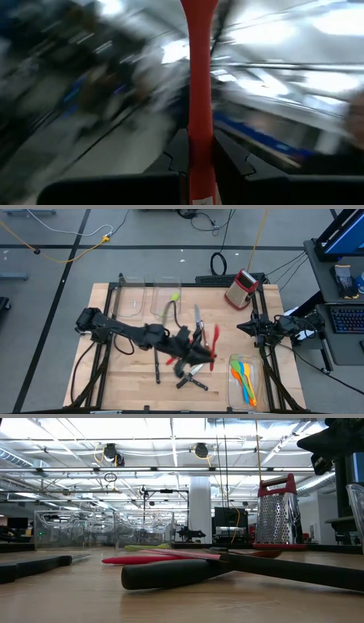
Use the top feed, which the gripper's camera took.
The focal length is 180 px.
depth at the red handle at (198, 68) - 0.1 m
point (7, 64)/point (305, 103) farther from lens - point (305, 103)
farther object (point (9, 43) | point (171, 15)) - point (171, 15)
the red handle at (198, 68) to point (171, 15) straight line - 3.8 m
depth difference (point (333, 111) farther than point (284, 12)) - 0.9 m
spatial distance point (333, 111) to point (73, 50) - 4.6 m
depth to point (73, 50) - 2.6 m
